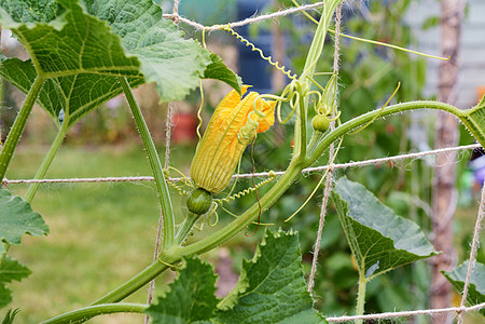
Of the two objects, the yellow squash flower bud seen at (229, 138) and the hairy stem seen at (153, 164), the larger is the hairy stem.
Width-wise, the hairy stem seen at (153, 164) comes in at 0.8cm.
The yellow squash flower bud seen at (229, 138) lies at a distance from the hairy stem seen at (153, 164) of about 6.8cm.
